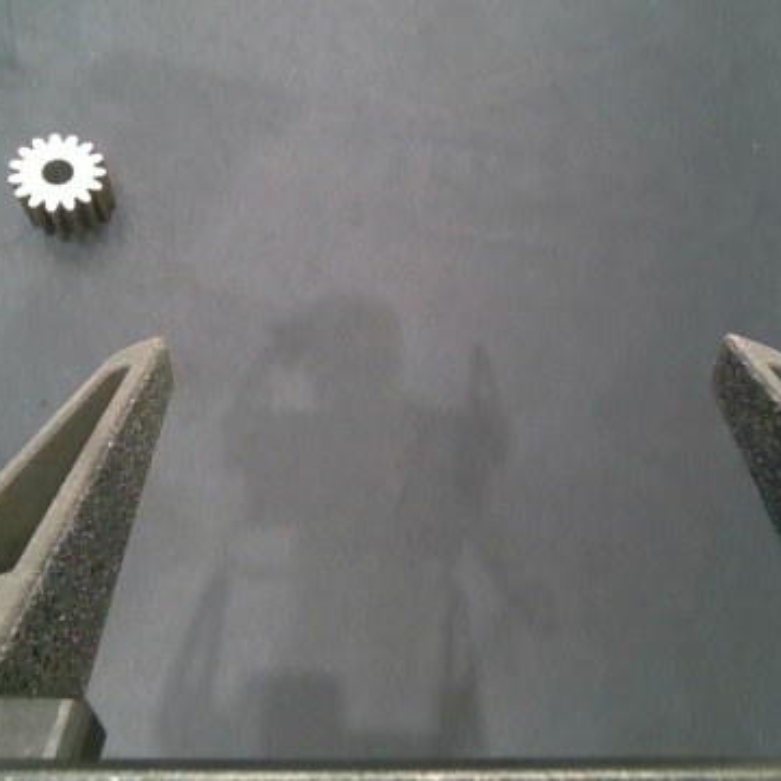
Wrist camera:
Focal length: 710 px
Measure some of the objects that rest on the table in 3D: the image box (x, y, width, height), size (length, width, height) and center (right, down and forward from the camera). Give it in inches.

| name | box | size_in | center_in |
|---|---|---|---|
| small metal gear | [9, 135, 106, 106] | [1.6, 1.6, 1.0] | [-6.1, -3.8, 13.1] |

